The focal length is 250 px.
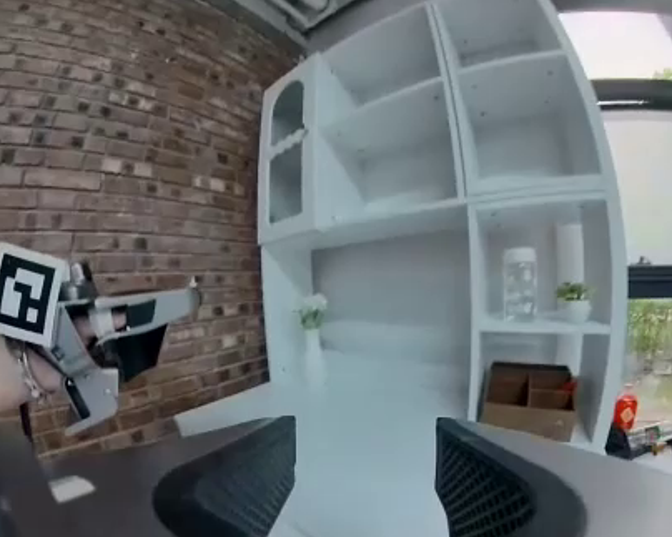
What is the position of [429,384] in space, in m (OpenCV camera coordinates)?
(0.292, 0.365, 0.699)

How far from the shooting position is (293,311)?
983mm

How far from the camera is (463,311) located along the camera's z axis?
2.374 feet

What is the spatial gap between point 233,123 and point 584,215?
47.75 inches

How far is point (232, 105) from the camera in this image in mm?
954

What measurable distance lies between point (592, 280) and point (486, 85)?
52.1 centimetres

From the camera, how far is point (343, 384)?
810 millimetres

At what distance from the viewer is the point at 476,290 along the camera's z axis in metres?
0.446

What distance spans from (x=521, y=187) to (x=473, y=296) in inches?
9.28

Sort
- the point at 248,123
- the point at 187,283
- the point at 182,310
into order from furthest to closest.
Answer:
the point at 248,123
the point at 187,283
the point at 182,310

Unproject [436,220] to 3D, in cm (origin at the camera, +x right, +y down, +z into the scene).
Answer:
(25.4, -12.8, 61.0)

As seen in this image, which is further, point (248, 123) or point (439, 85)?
point (248, 123)

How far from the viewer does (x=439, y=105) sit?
587 mm

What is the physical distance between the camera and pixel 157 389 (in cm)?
67.3

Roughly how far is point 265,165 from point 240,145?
0.220 m

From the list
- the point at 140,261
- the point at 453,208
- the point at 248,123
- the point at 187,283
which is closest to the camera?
the point at 453,208

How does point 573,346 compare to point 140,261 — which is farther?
point 140,261

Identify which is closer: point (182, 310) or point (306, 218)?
point (182, 310)

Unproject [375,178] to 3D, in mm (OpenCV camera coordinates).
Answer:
(136, -328, 888)

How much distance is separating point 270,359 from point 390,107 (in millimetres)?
897

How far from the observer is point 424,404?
61.1cm

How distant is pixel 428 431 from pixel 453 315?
385mm

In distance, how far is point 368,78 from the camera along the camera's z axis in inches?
33.40
